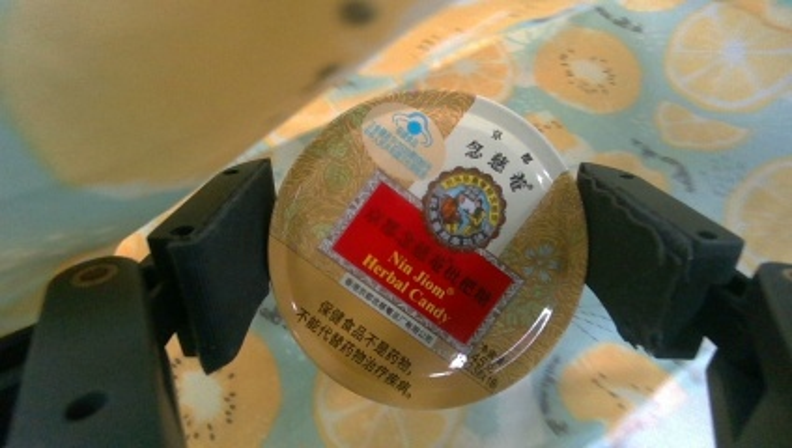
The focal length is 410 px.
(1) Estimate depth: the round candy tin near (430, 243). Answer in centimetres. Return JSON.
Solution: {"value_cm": 7.7}
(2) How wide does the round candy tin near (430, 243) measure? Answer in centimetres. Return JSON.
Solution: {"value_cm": 6.1}
